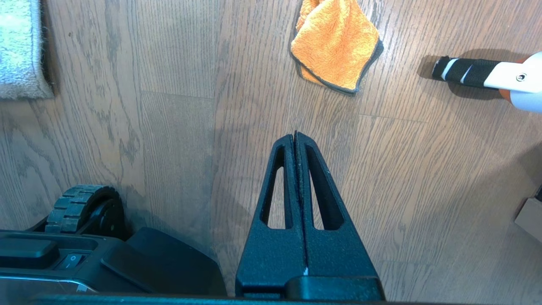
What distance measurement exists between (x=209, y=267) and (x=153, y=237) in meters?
0.129

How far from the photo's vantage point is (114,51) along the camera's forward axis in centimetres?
44.2

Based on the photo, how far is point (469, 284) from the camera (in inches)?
23.35

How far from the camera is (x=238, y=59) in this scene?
441 mm

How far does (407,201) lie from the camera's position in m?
0.524

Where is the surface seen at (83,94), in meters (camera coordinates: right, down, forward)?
(-0.323, -0.100, 0.468)

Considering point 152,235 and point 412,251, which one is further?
point 412,251

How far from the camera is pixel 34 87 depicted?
441 mm

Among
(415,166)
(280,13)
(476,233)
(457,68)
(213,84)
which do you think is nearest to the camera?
(457,68)

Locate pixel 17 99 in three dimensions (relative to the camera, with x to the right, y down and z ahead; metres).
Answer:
(-0.441, -0.092, 0.475)

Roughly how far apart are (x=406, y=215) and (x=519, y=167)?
8.54 inches

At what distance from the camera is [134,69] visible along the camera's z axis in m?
0.451

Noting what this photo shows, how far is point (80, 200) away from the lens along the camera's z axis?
438 millimetres

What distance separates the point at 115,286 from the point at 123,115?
28.3 centimetres

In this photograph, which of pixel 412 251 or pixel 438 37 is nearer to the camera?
pixel 438 37

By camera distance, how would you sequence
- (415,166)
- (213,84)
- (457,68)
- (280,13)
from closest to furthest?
1. (457,68)
2. (280,13)
3. (213,84)
4. (415,166)

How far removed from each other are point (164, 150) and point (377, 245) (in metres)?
0.462

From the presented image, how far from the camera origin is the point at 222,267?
23.25 inches

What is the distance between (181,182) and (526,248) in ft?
2.337

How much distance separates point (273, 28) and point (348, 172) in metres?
0.279

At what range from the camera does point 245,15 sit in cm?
41.8

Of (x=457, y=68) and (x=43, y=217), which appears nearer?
(x=457, y=68)

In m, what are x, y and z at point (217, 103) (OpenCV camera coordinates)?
(-0.092, -0.083, 0.467)
